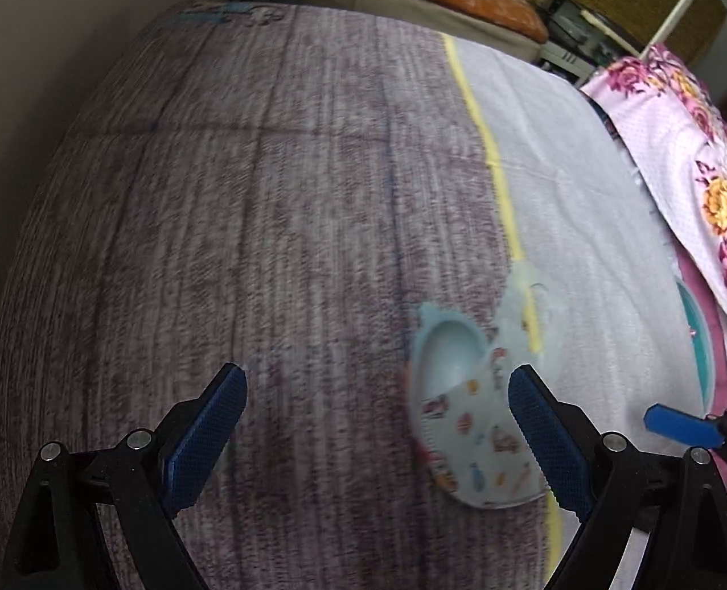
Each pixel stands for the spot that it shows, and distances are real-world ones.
How far is pixel (653, 134) located from pixel (460, 205)?

659mm.

depth of pixel (499, 341)

191mm.

Quick one: pixel (631, 300) or pixel (399, 12), which is farther out from the camera?

Pixel (399, 12).

Estimate the true distance between pixel (499, 341) and pixel (352, 279).

92mm.

How far does the camera sit from pixel (551, 64)?

1106mm.

Let me know the depth of pixel (653, 134).

483mm.

Compare the depth of pixel (460, 205) and pixel (352, 279); which is closer to the camera?

Pixel (352, 279).

